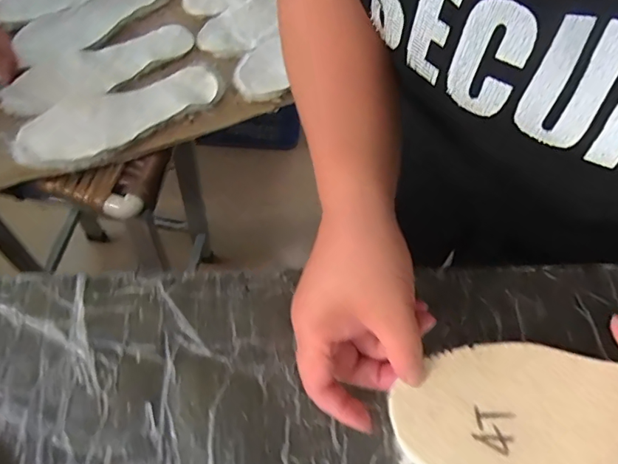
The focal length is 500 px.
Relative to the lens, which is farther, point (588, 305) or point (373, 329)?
point (588, 305)

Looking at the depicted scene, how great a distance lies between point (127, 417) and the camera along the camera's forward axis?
0.31 m

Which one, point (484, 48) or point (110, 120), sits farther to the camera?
point (110, 120)

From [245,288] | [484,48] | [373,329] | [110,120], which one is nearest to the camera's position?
[484,48]

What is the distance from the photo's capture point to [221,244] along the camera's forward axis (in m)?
1.18

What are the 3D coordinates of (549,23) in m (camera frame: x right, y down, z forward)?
(0.107, -0.093, 0.226)

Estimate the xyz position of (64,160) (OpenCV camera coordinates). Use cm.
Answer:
(-29.5, -8.6, 57.7)

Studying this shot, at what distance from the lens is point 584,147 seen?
0.27 m

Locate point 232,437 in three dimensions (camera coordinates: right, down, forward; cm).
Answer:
(-4.8, 12.6, 30.9)

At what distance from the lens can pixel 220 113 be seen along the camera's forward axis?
2.146ft

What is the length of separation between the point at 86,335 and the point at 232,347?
3.83 inches

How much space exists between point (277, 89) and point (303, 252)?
73.7 cm

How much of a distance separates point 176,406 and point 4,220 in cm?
68.7

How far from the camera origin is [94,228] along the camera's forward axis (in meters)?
1.14

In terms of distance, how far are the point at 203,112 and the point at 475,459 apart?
20.18 inches

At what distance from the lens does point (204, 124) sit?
0.65 m

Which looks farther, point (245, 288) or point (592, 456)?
point (245, 288)

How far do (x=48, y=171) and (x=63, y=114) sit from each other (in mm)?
77

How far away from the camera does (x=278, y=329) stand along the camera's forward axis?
13.51 inches

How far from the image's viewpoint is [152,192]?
2.113 feet

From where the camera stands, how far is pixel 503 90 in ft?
0.86

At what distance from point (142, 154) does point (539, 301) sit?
1.567 ft

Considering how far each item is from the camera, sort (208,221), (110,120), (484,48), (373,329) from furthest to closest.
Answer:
(208,221), (110,120), (373,329), (484,48)
